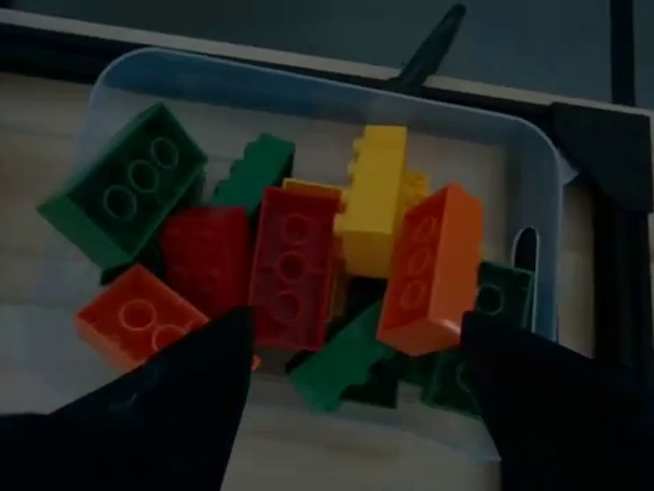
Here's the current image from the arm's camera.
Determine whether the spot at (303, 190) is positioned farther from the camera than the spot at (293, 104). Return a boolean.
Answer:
false
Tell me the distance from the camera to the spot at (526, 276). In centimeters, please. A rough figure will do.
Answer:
about 19 cm
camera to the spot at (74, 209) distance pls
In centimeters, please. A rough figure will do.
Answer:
about 15 cm
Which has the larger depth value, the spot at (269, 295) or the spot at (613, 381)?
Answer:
the spot at (269, 295)
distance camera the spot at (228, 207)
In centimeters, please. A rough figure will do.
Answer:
about 18 cm
